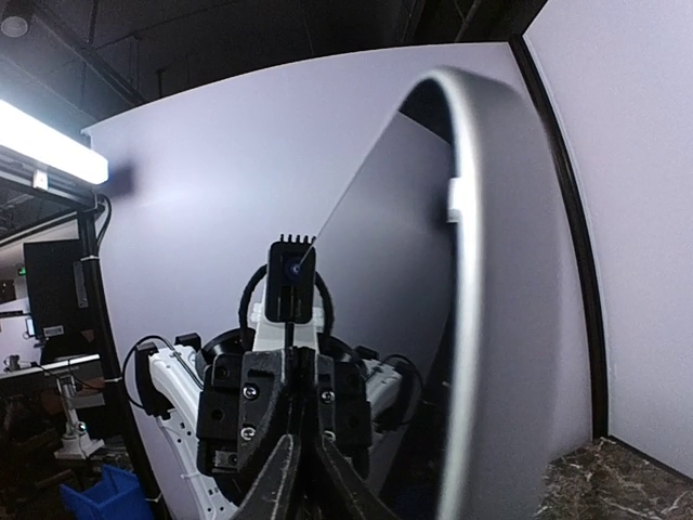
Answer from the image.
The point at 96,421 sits 1091 millimeters from the camera.
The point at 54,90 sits 2325 millimeters from the camera.
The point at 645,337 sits 520 millimeters from the camera.
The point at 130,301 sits 669 millimeters from the camera.
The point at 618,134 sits 509 millimeters from the camera.
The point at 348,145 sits 696 millimeters from the camera.
